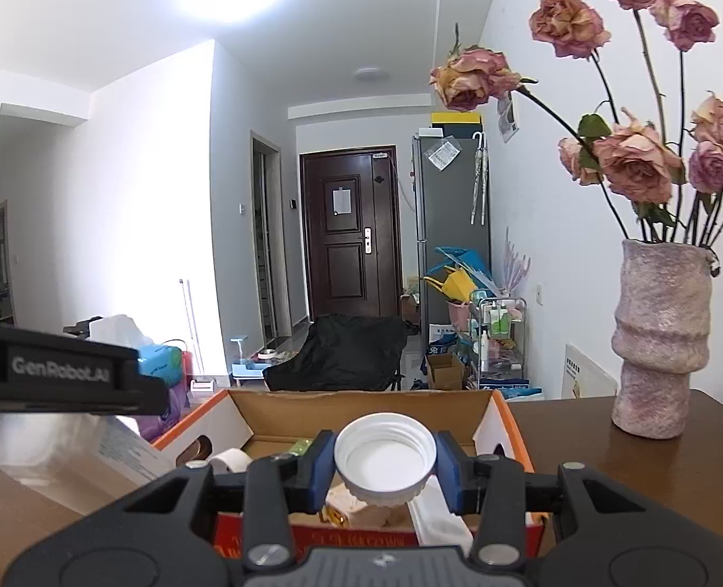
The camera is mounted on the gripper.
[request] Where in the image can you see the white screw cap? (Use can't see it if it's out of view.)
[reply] (385, 455)
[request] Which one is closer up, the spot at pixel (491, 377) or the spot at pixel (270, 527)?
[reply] spot at pixel (270, 527)
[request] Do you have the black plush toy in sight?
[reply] no
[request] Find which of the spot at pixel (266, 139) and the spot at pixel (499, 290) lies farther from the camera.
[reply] spot at pixel (266, 139)
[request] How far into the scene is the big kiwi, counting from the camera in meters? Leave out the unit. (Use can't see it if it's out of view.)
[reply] can't see it
